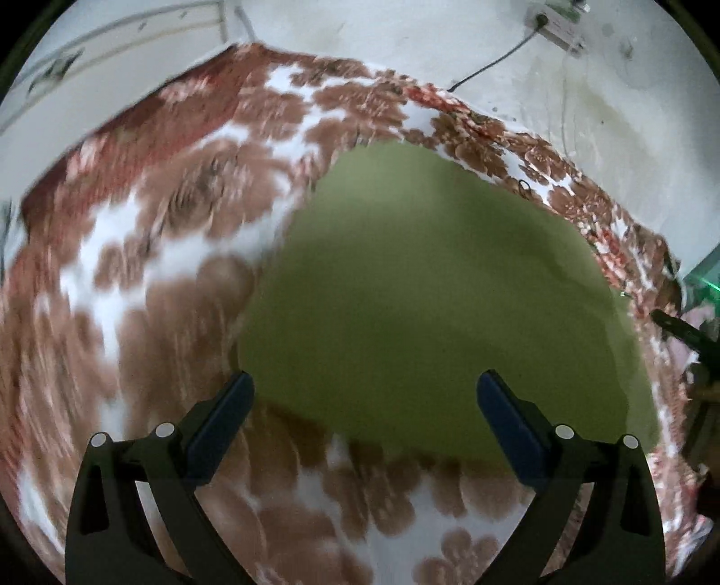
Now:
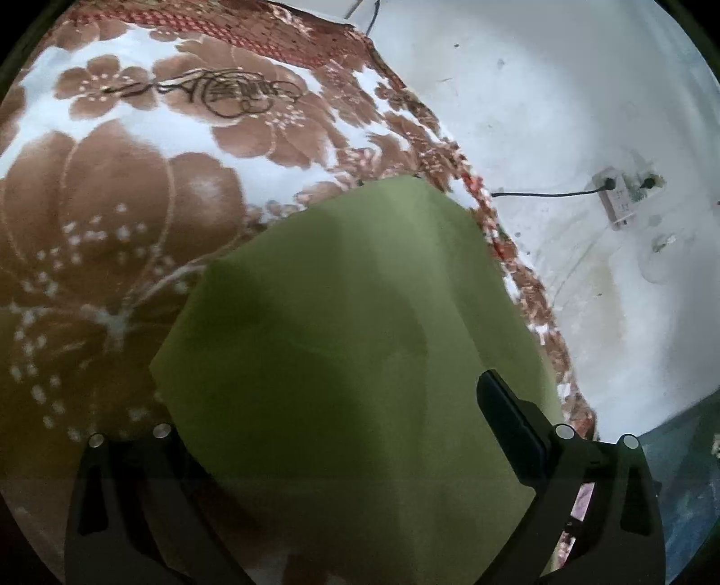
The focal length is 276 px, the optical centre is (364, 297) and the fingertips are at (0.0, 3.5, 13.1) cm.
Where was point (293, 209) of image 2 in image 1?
[278, 246]
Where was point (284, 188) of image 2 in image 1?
[265, 236]
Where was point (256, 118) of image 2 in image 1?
[220, 203]
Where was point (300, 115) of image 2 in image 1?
[246, 170]
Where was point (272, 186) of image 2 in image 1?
[257, 242]
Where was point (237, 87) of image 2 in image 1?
[194, 192]
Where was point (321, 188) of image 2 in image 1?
[286, 221]
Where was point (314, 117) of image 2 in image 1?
[256, 163]
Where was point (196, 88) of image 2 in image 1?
[173, 216]
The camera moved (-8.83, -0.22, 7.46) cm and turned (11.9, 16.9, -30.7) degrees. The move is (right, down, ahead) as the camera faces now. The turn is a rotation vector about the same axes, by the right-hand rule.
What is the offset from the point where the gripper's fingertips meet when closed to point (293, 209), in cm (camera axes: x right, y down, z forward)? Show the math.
In image 1: (278, 246)
Lens distortion: small
Without the rotation = (278, 246) rotated by (-11.9, -16.9, 30.7) degrees = (215, 236)
Disparity in x = 215 - 293 = -78 px
Pixels from centre = 215 - 364 = -149 px
Depth = (focal length * move right - pixels from centre * move ahead) / disparity = (276 * (-8.83) - (-149) * 7.46) / (-78) = (-2437.08 - (-1111.54)) / (-78) = -1325.54 / (-78) = 17.0 cm
Right of the camera ≈ -4.7 cm
Down from the camera ≈ -5.8 cm
Offset = (right, down, depth) - fingertips = (-4.7, -5.8, 17.0) - (0.0, 3.5, 13.1) = (-4.7, -9.3, 3.9) cm
Between the fingers? no
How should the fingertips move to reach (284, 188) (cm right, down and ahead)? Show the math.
In image 1: (265, 236)
Lens distortion: small
Without the rotation = (265, 236) rotated by (-11.9, -16.9, 30.7) degrees = (208, 219)
Disparity in x = 208 - 284 = -76 px
Pixels from centre = 208 - 364 = -156 px
Depth = (focal length * move right - pixels from centre * move ahead) / disparity = (276 * (-8.83) - (-156) * 7.46) / (-76) = (-2437.08 - (-1163.76)) / (-76) = -1273.32 / (-76) = 16.8 cm
Right of the camera ≈ -5.3 cm
Down from the camera ≈ -7.2 cm
Offset = (right, down, depth) - fingertips = (-5.3, -7.2, 16.8) - (0.0, 3.5, 13.1) = (-5.3, -10.7, 3.7) cm
Between the fingers? no
